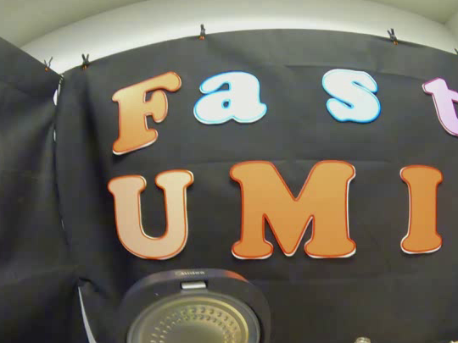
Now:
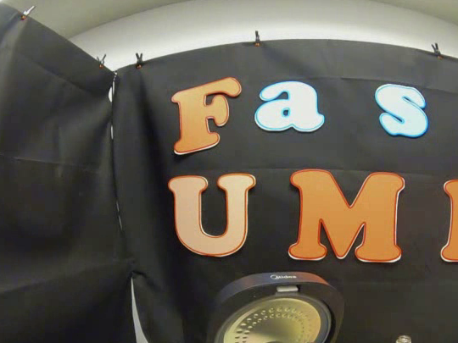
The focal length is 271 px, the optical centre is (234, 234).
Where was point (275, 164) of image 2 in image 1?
[215, 159]
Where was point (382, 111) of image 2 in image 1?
[330, 97]
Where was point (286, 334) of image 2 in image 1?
[208, 339]
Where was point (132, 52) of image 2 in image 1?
[79, 54]
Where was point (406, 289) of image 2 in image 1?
[364, 285]
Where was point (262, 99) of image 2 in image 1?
[202, 92]
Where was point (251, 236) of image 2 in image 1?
[193, 236]
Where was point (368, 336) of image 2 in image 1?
[328, 338]
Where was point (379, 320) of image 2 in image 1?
[337, 320]
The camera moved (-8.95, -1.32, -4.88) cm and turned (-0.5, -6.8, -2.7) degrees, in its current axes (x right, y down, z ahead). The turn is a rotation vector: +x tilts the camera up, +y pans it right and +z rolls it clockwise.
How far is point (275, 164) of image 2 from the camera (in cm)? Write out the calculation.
Match in image 1: (215, 159)
Lens distortion: too large to triangulate
Estimated depth ≈ 85.3 cm
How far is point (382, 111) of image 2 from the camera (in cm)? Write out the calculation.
Match in image 1: (330, 97)
Lens distortion: too large to triangulate
Estimated depth ≈ 73.2 cm
